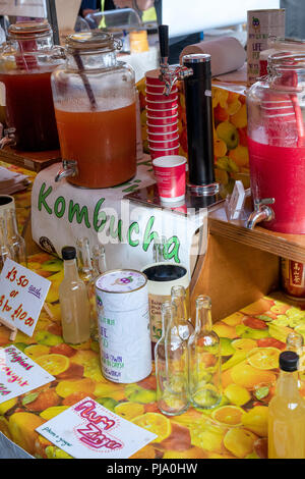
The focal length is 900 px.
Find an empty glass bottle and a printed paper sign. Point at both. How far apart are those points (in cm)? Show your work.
Empty glass bottle: at (204, 359), depth ≈ 163.7 cm
Printed paper sign: at (95, 432), depth ≈ 156.4 cm
Gap in the image plane ≈ 22.8 cm
Depth gap = 163.7 - 156.4 = 7.3 cm
Straight-line distance = sqrt(gap in the image plane^2 + depth gap^2) = sqrt(22.8^2 + 7.3^2) = 23.9 cm
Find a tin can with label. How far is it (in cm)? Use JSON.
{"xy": [124, 325], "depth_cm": 162.1}
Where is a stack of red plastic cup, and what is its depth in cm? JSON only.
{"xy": [161, 117], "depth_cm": 190.0}
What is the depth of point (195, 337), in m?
1.615
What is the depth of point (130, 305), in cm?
160.8
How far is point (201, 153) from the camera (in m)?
1.827
